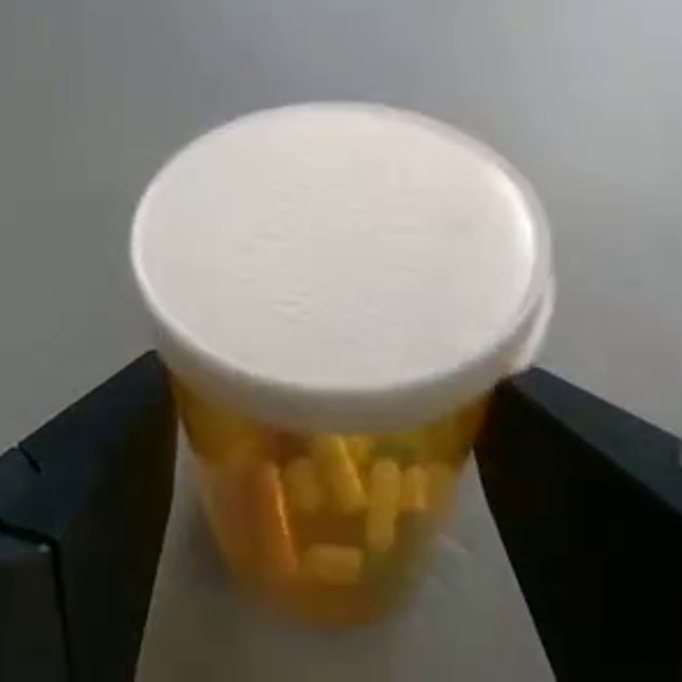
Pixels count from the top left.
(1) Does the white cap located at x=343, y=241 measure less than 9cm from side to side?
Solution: yes
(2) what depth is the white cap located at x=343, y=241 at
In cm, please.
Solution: 7.6
